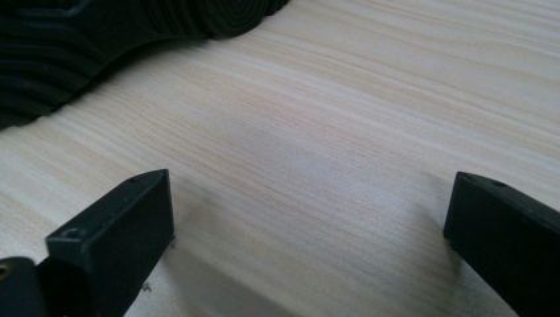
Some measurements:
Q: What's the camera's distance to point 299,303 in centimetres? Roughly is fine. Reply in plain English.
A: The range from the camera to point 299,303 is 9 cm.
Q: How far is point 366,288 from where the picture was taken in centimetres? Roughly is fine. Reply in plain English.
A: The distance between the camera and point 366,288 comes out to 9 cm.
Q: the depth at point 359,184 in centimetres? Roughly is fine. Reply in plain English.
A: In camera coordinates, point 359,184 has a depth of 11 cm.
